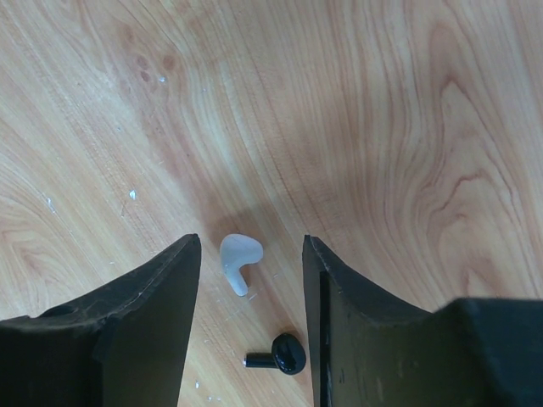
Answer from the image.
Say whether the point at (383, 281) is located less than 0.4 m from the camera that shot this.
Yes.
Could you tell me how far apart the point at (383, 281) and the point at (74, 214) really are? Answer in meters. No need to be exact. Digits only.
0.15
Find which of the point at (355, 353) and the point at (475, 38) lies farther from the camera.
point at (475, 38)
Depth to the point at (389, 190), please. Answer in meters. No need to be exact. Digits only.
0.16
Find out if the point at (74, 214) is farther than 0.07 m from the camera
Yes.
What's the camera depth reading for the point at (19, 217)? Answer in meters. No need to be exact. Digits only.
0.17
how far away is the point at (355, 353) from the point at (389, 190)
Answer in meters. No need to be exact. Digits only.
0.11
